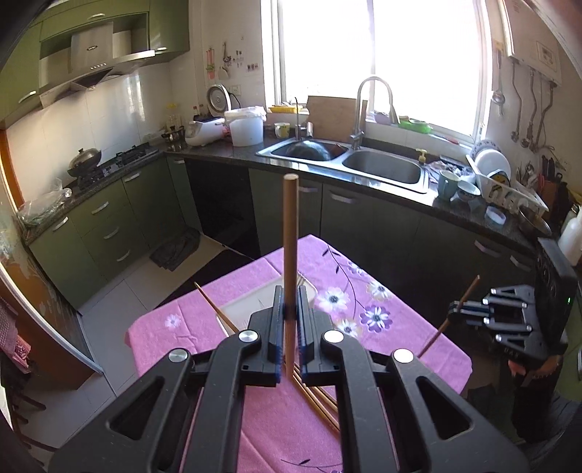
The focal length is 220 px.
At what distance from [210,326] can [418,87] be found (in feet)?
4.790

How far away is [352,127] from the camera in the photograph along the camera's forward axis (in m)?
1.125

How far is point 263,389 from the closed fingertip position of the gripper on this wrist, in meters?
0.314

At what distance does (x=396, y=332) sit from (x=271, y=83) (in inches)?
64.96

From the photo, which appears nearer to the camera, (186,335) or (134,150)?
(186,335)

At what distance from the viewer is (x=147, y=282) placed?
143.9 centimetres

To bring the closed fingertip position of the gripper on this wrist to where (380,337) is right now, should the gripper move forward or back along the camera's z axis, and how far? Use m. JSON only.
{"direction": "forward", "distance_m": 0.271}

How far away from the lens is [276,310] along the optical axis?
97 mm

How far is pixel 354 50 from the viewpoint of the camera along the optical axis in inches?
37.96

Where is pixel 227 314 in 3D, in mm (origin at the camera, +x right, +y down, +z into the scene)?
(-89, 111, 303)

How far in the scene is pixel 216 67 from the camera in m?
1.361

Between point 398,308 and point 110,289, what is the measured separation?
1.923 metres

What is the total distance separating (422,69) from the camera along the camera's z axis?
2.658 ft

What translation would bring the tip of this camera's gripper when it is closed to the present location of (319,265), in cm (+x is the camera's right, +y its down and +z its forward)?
(7.8, 3.6, 44.0)

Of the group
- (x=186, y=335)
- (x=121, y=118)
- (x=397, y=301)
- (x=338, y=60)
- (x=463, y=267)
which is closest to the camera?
(x=186, y=335)

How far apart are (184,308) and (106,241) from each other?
132.1 centimetres

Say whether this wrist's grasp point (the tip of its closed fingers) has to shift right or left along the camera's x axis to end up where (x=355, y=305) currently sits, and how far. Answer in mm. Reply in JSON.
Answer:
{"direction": "right", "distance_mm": 149}

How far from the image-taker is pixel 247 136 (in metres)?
1.184

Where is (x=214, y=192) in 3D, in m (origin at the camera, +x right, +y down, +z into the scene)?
(-0.465, -0.286, 1.328)

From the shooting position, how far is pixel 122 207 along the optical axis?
1268 millimetres

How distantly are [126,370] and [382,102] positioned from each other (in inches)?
86.92

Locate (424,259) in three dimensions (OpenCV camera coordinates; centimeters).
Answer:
(52.9, 8.3, 75.6)

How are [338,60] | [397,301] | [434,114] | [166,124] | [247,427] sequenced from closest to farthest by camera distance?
[247,427] → [397,301] → [434,114] → [338,60] → [166,124]

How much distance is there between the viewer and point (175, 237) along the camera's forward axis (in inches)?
71.20

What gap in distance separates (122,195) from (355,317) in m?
1.613

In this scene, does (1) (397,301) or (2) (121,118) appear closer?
(1) (397,301)
